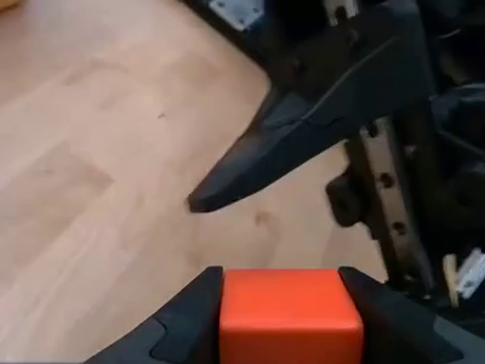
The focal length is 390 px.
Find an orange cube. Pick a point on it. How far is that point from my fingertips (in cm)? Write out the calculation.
Where the fingertips would meet: pixel (278, 291), depth ≈ 11.0 cm
Orange cube: pixel (291, 323), depth ≈ 8.1 cm
Ahead = object depth − fingertip depth = 8.1 − 11.0 = -2.9 cm
Right of the fingertips ≈ 0.0 cm
Down from the fingertips ≈ 0.2 cm
Total distance = √(ahead² + right² + down²) = √((-2.9)² + 0.0² + 0.2²) = 2.9 cm
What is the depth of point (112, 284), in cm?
25.6
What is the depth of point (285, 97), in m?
0.137
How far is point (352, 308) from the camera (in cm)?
8.6
